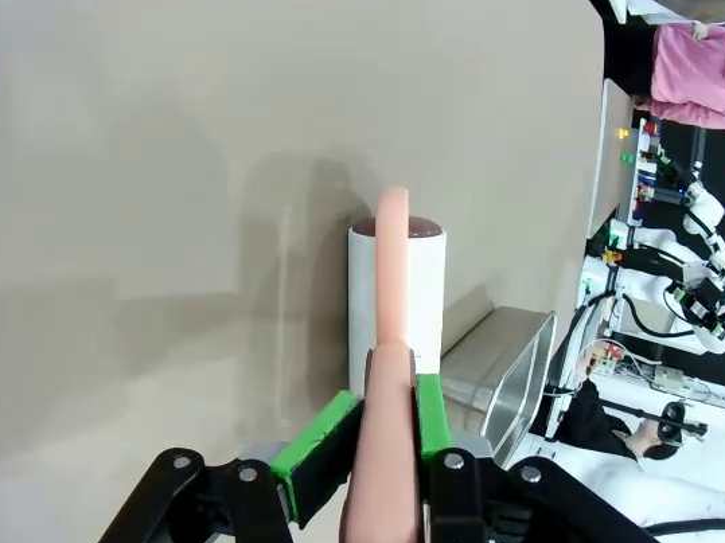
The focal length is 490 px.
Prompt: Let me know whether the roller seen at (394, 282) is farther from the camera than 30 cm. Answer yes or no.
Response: No.

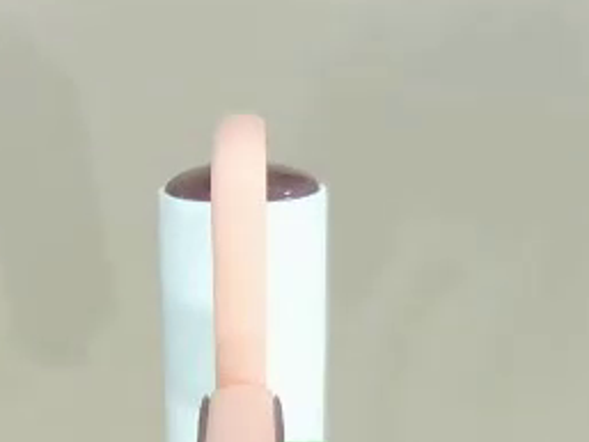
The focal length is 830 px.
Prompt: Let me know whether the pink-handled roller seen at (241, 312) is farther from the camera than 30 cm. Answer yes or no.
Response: No.

